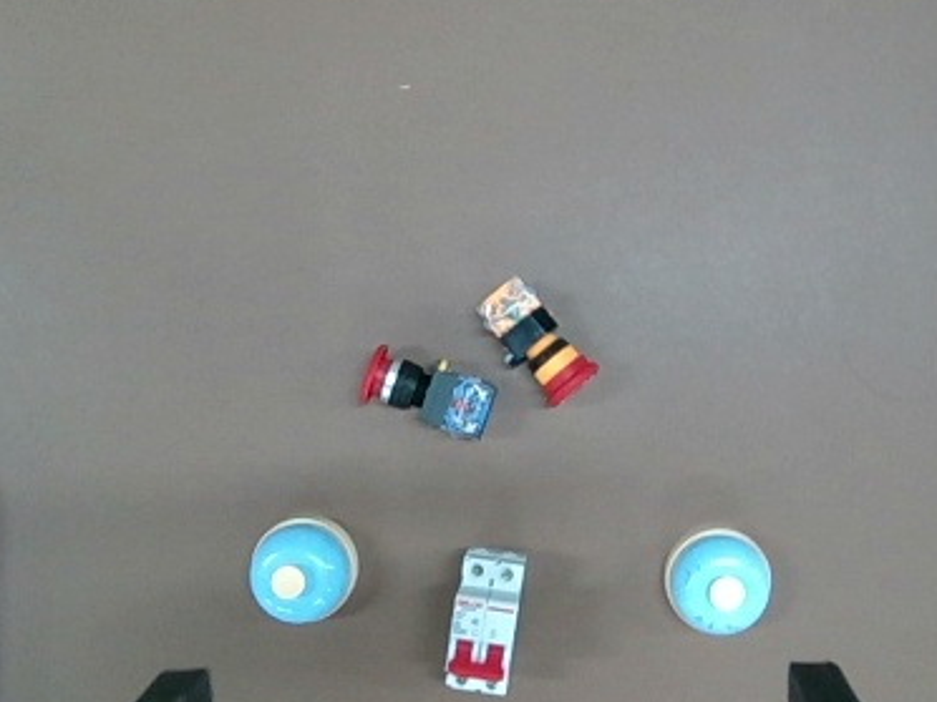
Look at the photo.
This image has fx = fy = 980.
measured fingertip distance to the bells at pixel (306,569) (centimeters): 43.2
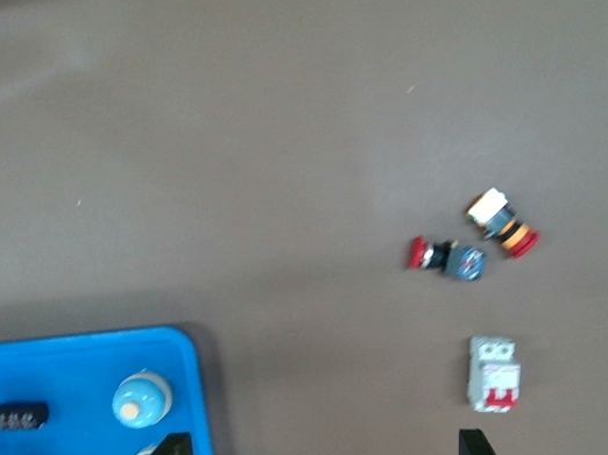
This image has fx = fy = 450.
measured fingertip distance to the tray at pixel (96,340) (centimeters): 44.8
